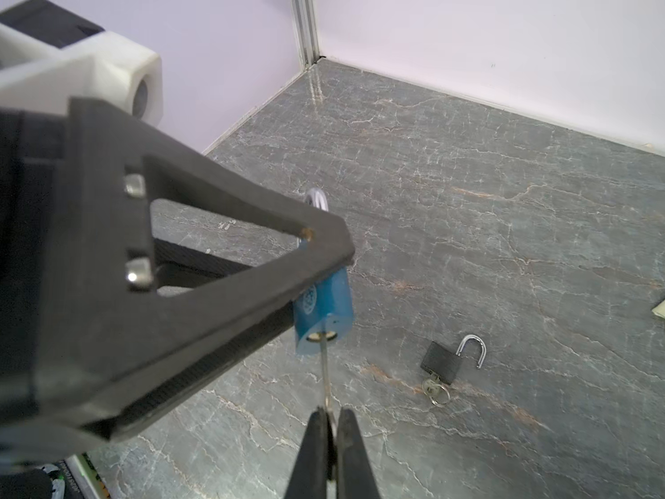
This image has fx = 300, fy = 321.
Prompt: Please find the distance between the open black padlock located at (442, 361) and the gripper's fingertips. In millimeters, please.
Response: about 243 mm

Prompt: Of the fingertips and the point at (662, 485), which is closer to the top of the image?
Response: the fingertips

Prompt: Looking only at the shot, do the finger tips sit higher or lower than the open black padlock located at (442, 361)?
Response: lower

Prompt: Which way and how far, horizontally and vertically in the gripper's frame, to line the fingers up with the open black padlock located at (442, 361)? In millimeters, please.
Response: 118 mm right, then 137 mm down

